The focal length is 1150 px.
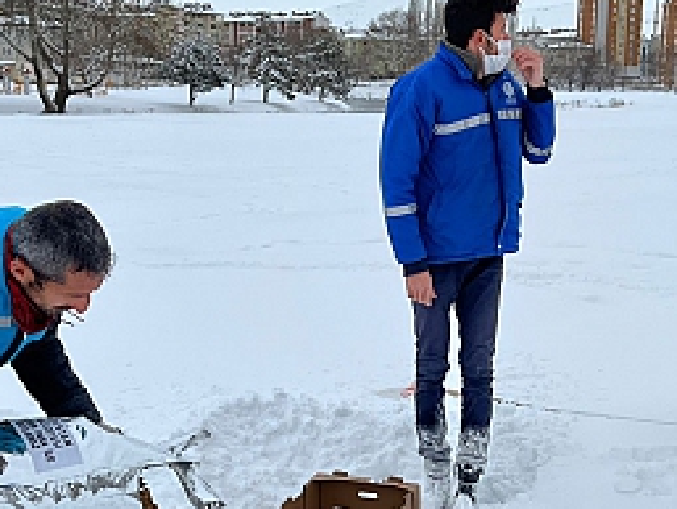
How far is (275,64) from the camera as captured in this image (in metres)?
57.8

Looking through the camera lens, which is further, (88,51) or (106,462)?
(88,51)

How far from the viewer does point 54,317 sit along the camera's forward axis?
3.16 m

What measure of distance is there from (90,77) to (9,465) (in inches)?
1567

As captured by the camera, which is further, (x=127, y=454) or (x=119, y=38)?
(x=119, y=38)

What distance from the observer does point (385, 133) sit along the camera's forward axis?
4.62 m

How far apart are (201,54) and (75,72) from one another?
15.7m

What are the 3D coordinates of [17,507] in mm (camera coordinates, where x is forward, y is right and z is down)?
(3054, -847, 669)

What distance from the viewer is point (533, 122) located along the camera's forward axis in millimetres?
4831

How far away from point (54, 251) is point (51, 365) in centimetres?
81

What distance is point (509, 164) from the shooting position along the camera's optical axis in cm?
471

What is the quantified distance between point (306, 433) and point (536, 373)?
2.08 metres

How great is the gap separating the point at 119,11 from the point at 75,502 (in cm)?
3749

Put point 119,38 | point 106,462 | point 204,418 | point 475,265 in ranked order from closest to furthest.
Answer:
point 106,462, point 475,265, point 204,418, point 119,38

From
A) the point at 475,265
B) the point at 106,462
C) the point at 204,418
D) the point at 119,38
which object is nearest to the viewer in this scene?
the point at 106,462

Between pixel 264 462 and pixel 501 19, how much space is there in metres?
2.28

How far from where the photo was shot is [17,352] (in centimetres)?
328

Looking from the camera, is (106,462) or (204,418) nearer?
(106,462)

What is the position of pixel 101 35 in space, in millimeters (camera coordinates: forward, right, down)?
(39354, -7894, -7279)

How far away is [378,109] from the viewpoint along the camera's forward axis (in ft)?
185

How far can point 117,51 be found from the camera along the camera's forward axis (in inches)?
1600

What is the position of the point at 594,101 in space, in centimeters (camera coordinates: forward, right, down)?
(5767, 1282, -764)

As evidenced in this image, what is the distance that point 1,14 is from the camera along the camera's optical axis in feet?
127
